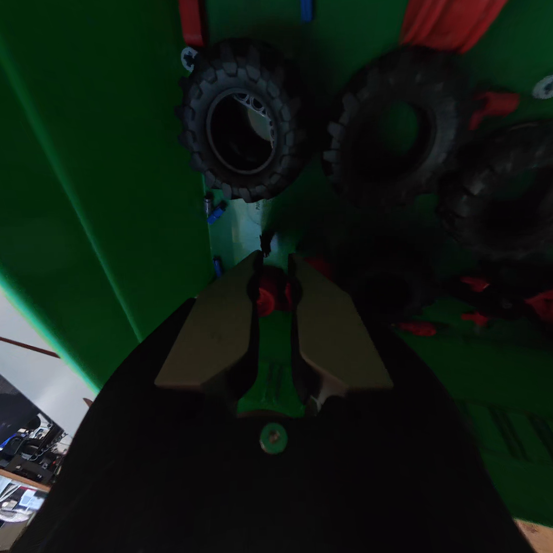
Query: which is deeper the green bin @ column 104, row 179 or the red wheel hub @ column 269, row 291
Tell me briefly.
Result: Farther: the red wheel hub
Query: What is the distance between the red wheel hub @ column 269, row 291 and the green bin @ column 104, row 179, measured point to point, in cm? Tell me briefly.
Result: Somewhere around 10.7 cm.
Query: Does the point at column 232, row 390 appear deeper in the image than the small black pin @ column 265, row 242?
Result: no
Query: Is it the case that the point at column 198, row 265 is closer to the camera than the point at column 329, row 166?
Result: no
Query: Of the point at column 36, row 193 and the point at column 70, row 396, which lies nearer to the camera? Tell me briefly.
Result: The point at column 36, row 193, by the look of it.
